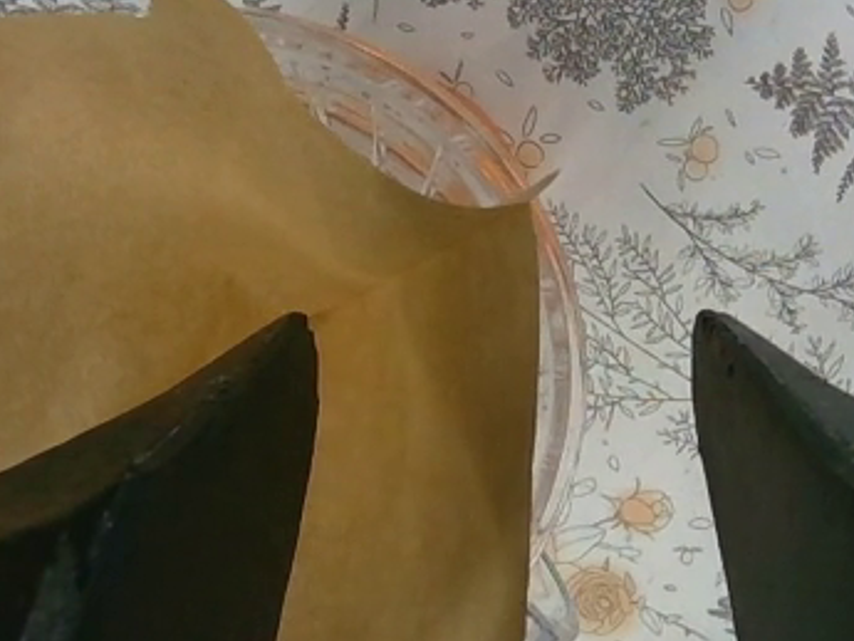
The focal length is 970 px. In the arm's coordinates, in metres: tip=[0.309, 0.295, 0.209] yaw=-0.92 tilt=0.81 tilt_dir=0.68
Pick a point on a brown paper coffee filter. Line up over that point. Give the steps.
Brown paper coffee filter: pixel (68, 204)
Going straight down, the gripper lands at: (520, 239)
Offset right in the image ≈ -0.055 m
Offset up in the image ≈ 0.023 m
Image right, in the arm's axes = (cos(yaw), sin(yaw)) = (cos(-0.92), sin(-0.92)) = (0.606, -0.796)
Image up, in the arm's axes = (-sin(yaw), cos(yaw)) = (0.796, 0.606)
Move = offset right · image right + offset up · image up = -0.055 · (0.606, -0.796) + 0.023 · (0.796, 0.606) = (-0.015, 0.058) m
Goal = tip + move = (0.309, 0.295) + (-0.015, 0.058) = (0.294, 0.353) m
Distance to move = √((-0.015)² + 0.058²) = 0.060 m
Lined up before moving (within 0.02 m)? 0.060 ≥ 0.02, so no
